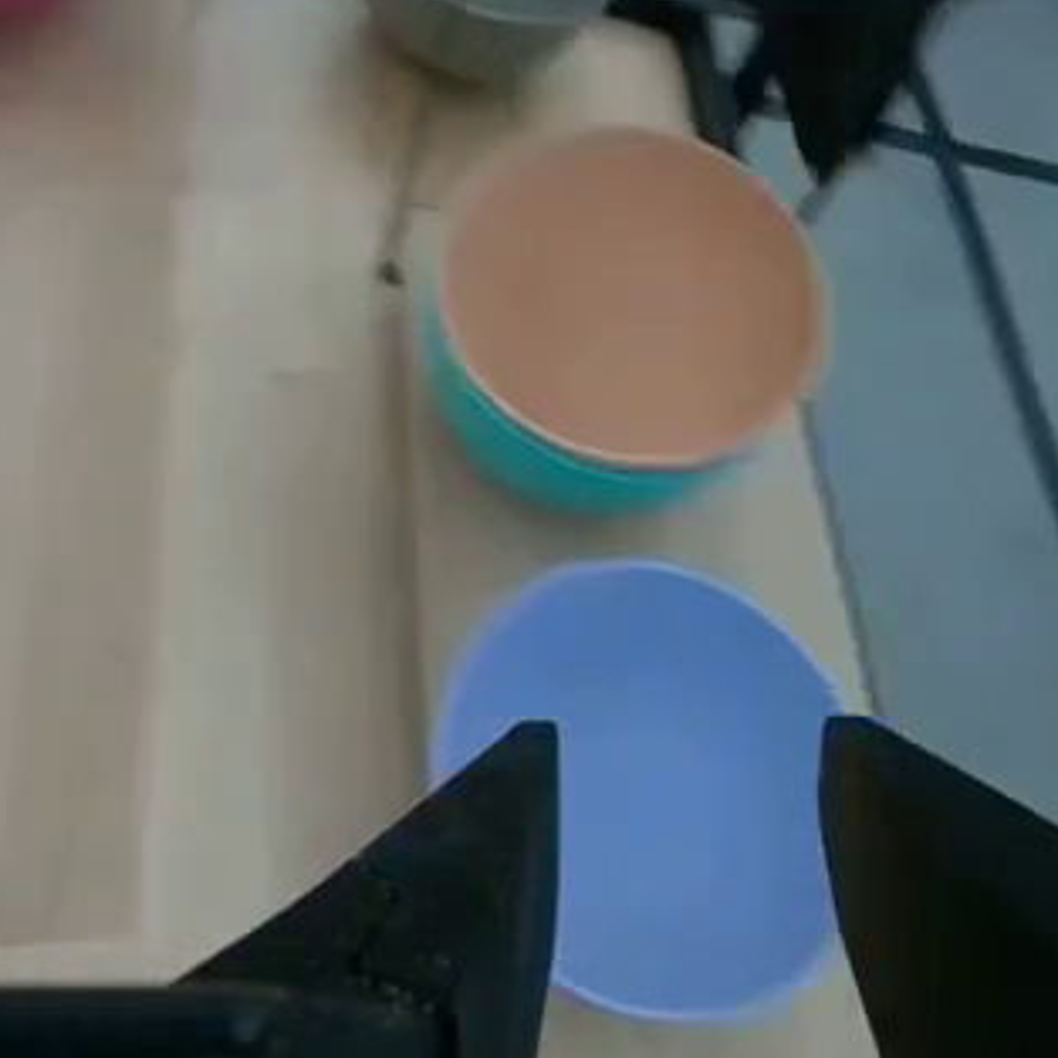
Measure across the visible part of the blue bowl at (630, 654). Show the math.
Real span ≈ 14.4 cm
Edges: (631, 1011), (637, 562)
Apparent span = √((637 - 631)² + (1011 - 562)²) = 449 px
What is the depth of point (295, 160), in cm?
56.3
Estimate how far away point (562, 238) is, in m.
0.45
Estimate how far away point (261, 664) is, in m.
0.44
